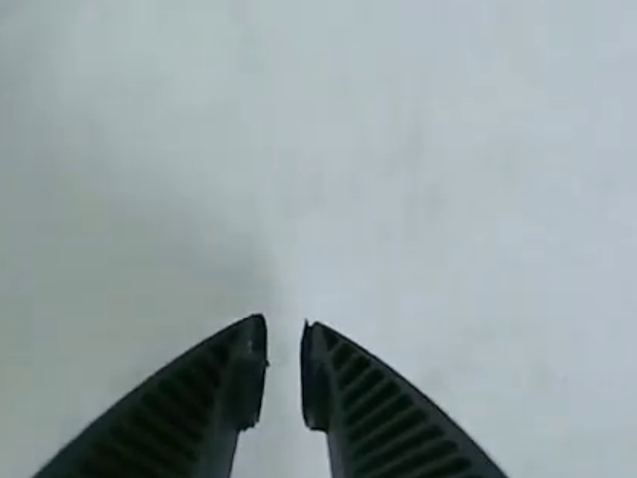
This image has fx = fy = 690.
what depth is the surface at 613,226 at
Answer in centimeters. The surface at 613,226 is at a depth of 17.0 centimeters.
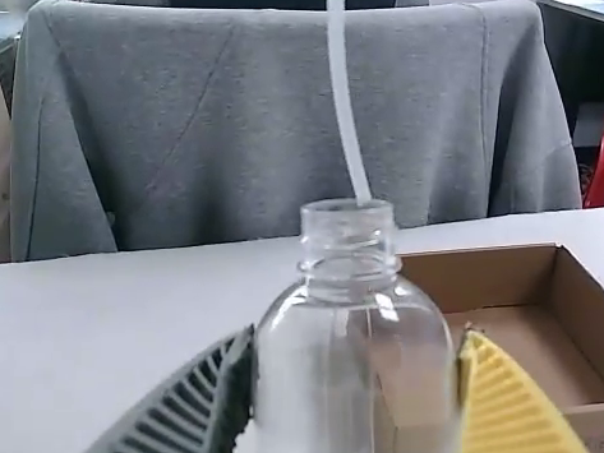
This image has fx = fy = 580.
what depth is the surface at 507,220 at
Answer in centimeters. The surface at 507,220 is at a depth of 54.6 centimeters.
